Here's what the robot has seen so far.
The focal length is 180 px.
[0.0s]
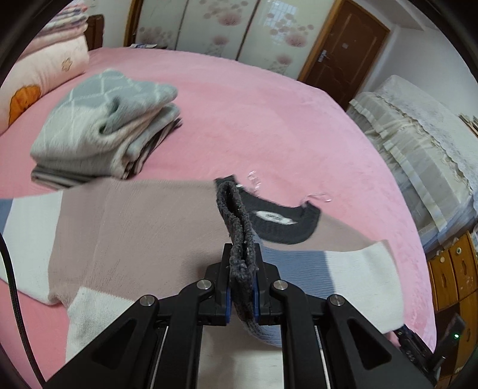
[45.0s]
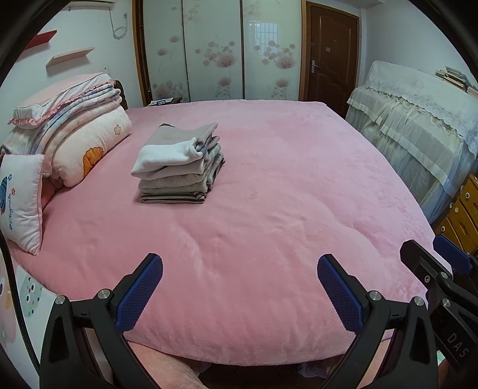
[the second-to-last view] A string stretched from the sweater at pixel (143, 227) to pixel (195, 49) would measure 210.8cm.
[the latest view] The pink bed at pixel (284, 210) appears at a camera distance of 48.5cm.
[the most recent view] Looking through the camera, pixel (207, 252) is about 39.9cm away.
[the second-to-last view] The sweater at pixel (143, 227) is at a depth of 18.6cm.
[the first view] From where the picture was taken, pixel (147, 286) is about 15.5cm away.
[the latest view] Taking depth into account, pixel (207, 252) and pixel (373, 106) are 185.1cm apart.
